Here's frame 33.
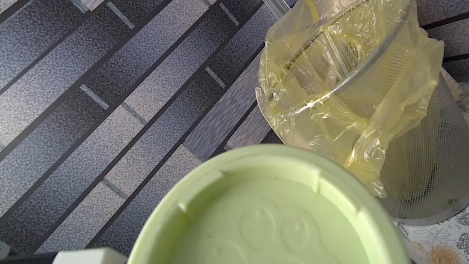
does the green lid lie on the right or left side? Right.
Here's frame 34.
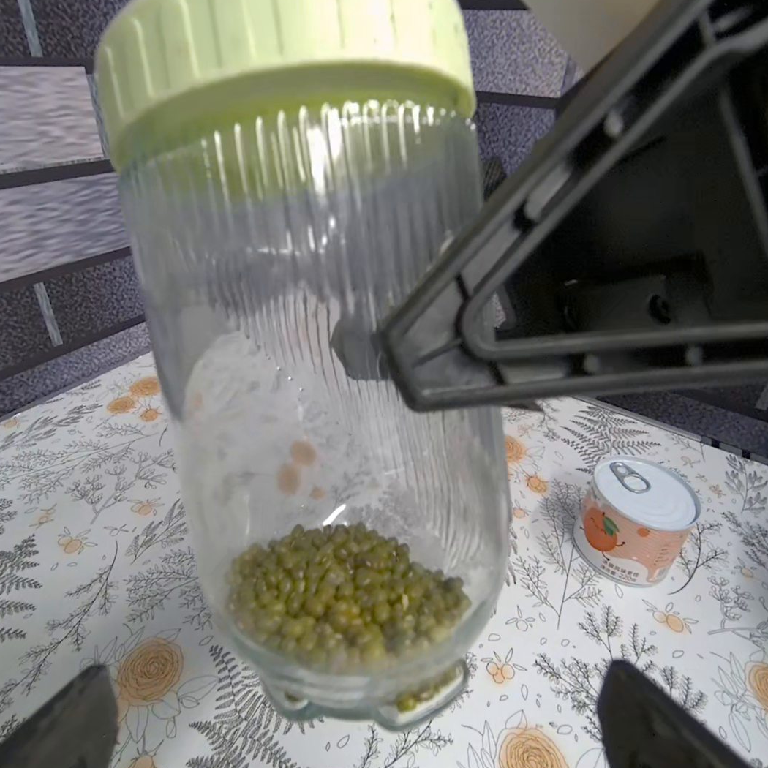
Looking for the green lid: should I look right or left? Left.
